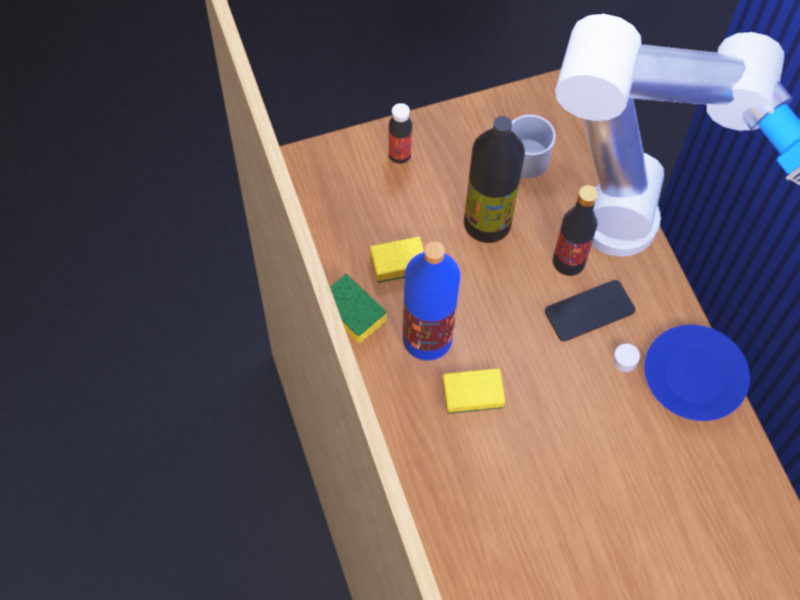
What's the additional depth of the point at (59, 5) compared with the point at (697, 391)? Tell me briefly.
Something like 154 cm.

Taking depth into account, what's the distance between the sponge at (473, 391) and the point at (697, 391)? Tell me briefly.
Estimated: 39 cm.

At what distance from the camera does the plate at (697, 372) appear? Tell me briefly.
210 cm, roughly.

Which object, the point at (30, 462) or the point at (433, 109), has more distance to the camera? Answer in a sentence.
That would be the point at (30, 462).

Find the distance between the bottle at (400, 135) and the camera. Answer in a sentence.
I'd say 221 cm.

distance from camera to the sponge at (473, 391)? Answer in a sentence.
The camera is 206 cm from the sponge at (473, 391).

